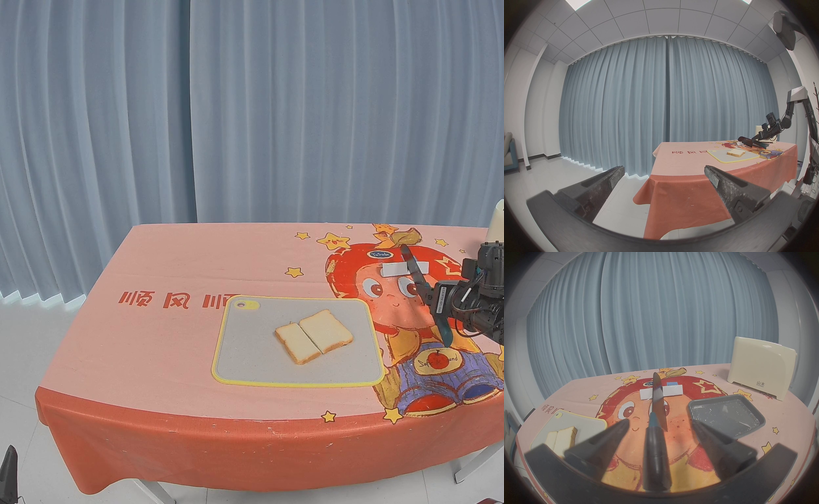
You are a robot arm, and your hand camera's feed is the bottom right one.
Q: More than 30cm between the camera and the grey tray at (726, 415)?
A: nope
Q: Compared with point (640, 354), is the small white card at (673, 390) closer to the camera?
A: yep
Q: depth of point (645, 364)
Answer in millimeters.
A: 945mm
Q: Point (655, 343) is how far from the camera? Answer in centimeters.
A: 86.2cm
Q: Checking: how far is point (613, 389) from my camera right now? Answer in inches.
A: 11.6in
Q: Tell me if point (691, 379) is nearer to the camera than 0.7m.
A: yep
